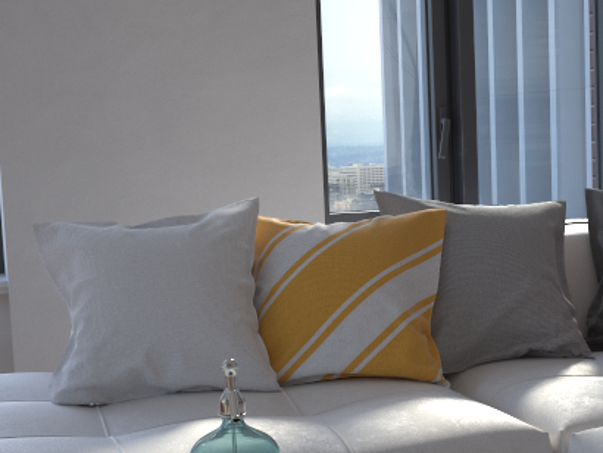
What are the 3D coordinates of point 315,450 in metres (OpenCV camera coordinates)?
(0.03, 0.43, 2.47)

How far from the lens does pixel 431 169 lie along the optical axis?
487 cm

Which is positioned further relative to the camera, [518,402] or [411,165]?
[411,165]

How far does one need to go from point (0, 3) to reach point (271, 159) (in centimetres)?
94

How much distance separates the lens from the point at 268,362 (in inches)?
119

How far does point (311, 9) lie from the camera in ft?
14.0

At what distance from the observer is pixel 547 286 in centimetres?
323

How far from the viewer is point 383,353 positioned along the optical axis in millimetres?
3000

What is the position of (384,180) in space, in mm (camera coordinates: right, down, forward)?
(309, -171, 4827)

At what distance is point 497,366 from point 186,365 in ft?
2.47

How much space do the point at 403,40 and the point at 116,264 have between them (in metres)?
2.09

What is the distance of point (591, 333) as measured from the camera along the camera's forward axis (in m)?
3.38

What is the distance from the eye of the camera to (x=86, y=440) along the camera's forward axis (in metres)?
2.59

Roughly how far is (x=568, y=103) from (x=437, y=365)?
88.5 inches

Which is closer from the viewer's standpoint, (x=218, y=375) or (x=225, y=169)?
(x=218, y=375)

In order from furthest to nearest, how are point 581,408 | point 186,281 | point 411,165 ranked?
point 411,165 → point 186,281 → point 581,408

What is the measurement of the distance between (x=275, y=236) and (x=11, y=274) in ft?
3.91

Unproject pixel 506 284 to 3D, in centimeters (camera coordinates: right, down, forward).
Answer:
(51, 14, 320)

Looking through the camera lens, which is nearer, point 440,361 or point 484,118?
point 440,361

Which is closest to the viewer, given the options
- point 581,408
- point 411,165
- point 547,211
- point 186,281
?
point 581,408

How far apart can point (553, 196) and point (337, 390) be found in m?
2.28

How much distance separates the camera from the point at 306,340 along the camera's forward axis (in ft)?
9.97

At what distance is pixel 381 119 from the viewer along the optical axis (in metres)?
4.82
